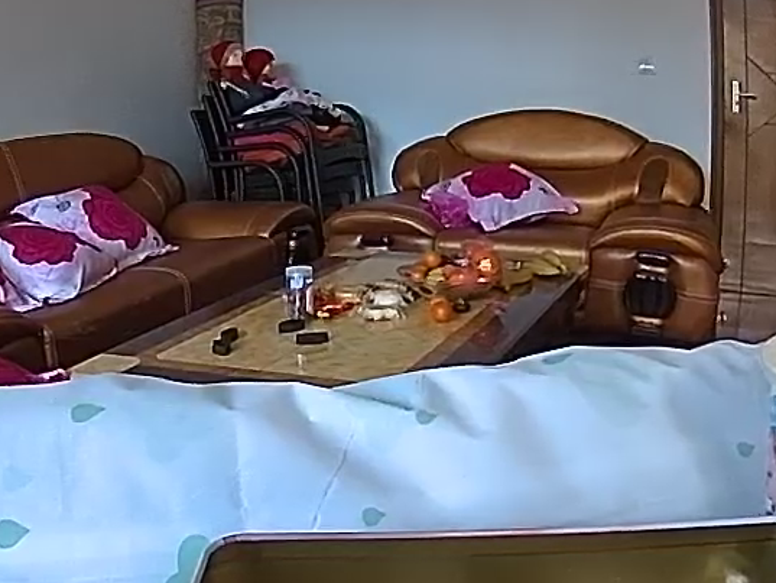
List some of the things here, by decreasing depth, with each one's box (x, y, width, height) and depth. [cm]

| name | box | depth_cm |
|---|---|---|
| pink and white pillow | [423, 162, 155, 71] | 336.6 |
| brown leather sofa | [325, 108, 398, 236] | 303.1 |
| pink and white pillow | [10, 185, 161, 81] | 299.6 |
| wooden coffee table | [85, 250, 499, 135] | 195.0 |

